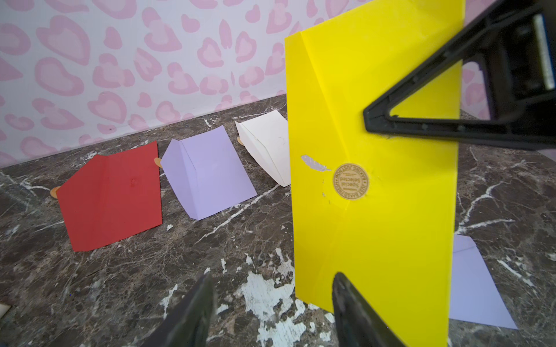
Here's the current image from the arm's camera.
1. How far must the fingertips go to be at the yellow envelope at pixel (375, 210), in cm? Round it. Tell me briefly.
The yellow envelope at pixel (375, 210) is located 9cm from the end effector's fingertips.
